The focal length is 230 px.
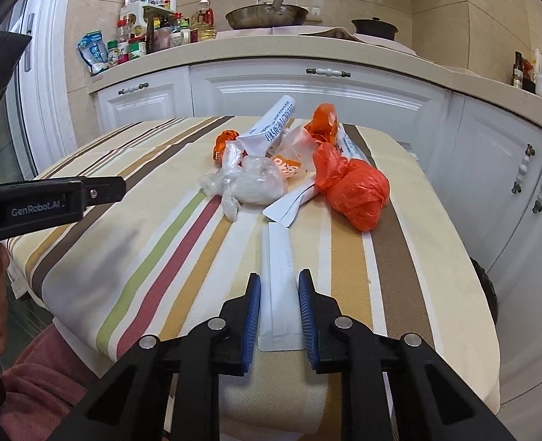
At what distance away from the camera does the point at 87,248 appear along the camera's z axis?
153 millimetres

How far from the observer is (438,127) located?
54.9 centimetres

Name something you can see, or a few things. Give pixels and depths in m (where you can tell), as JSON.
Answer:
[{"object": "clear plastic bag", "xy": [251, 185]}, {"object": "black bin", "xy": [482, 282]}, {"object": "long flat white wrapper", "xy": [277, 255], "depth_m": 0.137}, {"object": "big orange bag", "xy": [357, 193], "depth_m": 0.151}]

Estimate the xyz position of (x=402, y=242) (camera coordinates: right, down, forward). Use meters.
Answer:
(0.102, 0.017, 0.156)

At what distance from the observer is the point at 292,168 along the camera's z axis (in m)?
0.23

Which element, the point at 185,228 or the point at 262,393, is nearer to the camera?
the point at 262,393

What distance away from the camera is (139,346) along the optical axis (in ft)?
0.20

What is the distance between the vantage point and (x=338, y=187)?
16.7cm

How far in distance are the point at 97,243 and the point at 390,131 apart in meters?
0.73

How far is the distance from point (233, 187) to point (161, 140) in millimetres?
296

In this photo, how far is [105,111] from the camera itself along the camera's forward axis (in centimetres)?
59.1

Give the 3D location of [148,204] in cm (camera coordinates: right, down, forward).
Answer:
(-12.2, -1.7, 20.6)

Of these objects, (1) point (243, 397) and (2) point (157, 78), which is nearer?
(1) point (243, 397)

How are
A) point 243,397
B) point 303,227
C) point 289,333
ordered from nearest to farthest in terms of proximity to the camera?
point 243,397 → point 289,333 → point 303,227

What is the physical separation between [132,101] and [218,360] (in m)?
0.80

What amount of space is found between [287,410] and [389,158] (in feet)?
1.08

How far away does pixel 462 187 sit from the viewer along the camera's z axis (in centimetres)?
49.7

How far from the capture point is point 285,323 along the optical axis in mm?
103
